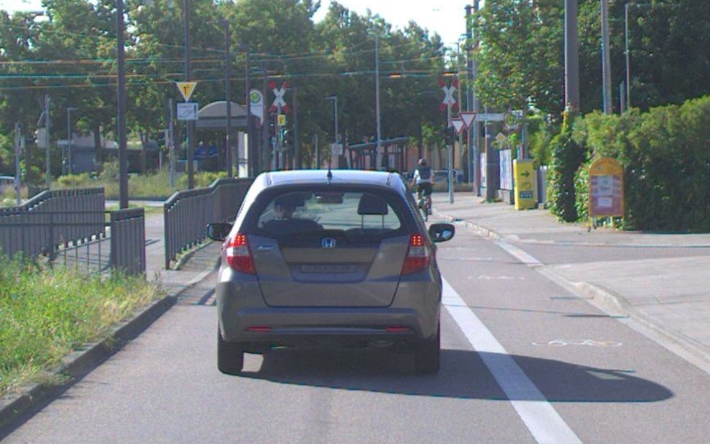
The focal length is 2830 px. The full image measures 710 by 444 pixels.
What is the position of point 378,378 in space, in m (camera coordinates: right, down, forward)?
(0.17, 1.11, 20.33)

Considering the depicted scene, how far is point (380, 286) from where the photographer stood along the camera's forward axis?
65.5 ft

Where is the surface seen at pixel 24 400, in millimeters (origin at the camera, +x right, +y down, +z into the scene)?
(-2024, 1088, 17365)

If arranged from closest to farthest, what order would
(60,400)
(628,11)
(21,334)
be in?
(60,400)
(21,334)
(628,11)

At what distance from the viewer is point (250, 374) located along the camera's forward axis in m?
20.5

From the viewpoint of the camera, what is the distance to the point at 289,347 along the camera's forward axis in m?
20.5

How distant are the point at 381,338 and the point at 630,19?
52.2 meters

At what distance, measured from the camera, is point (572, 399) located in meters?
18.9

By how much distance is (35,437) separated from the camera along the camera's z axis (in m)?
16.0

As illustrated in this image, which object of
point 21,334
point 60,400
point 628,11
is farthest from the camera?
point 628,11

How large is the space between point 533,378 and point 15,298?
14.7 ft

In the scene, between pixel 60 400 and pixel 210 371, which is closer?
pixel 60 400

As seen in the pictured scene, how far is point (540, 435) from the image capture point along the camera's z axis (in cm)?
1641

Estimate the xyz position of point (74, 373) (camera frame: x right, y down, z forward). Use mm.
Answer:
(-1894, 1015, 19181)

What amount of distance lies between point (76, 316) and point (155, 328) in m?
3.18

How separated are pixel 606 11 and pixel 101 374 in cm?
5217

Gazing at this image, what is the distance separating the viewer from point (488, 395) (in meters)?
19.3

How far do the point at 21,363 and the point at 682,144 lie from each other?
122 feet

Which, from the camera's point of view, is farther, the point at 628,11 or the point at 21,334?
the point at 628,11

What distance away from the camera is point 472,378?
20355 millimetres

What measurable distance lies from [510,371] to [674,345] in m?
3.69

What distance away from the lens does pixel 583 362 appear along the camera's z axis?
22.2 metres
